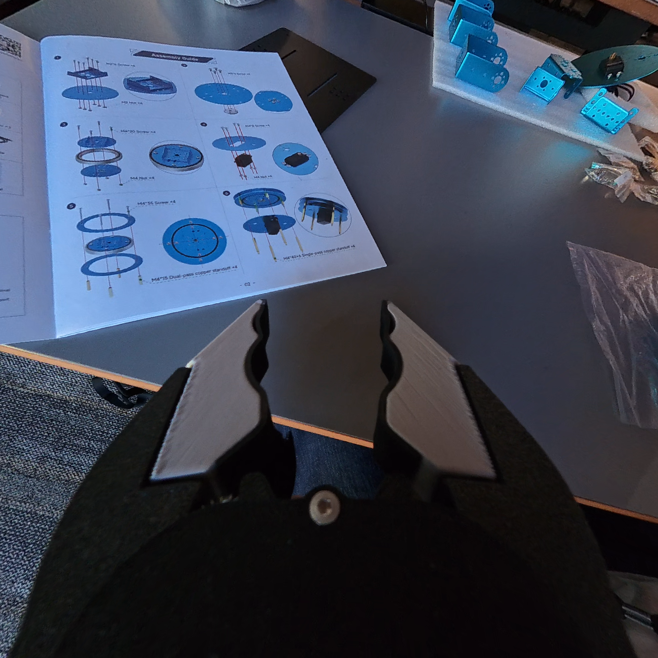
what is distance of the black plate at (320, 78) to the camera
Use a full sentence.
From the lens, the black plate at (320, 78) is about 11.9in away.
Need the closer of pixel (563, 39) and pixel (156, 77) to the camera. Use a full sentence.
For pixel (563, 39) versus pixel (156, 77), closer to the camera is pixel (156, 77).
Between pixel (277, 68) and the open instruction booklet at (185, 171), which is nearer the lens? Use a full sentence.
Depth-wise, of the open instruction booklet at (185, 171) and pixel (277, 68), the nearer is the open instruction booklet at (185, 171).
